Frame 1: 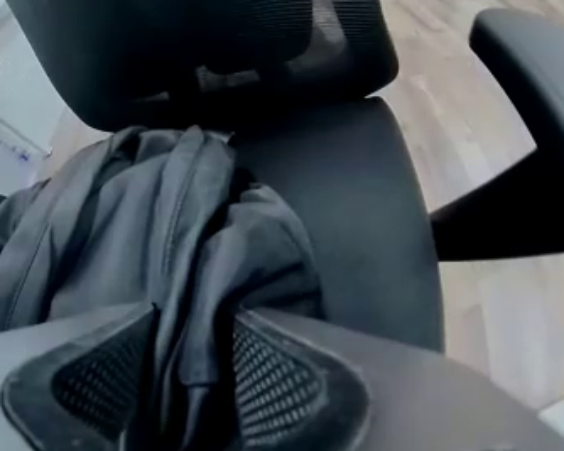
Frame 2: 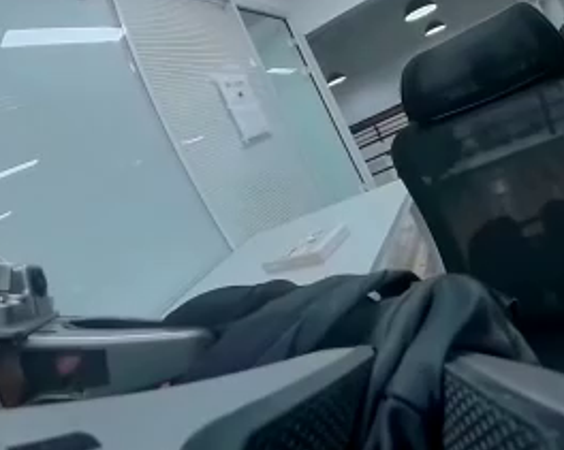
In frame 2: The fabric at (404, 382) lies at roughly 10 cm from the camera.
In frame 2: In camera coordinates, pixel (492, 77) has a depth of 48 cm.
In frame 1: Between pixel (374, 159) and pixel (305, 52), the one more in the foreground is pixel (305, 52).
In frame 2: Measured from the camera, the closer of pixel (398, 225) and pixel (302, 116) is pixel (398, 225).
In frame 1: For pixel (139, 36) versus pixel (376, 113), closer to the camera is pixel (139, 36).
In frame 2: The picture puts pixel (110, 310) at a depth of 123 cm.
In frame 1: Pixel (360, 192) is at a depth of 28 cm.
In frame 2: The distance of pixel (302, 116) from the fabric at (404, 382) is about 285 cm.
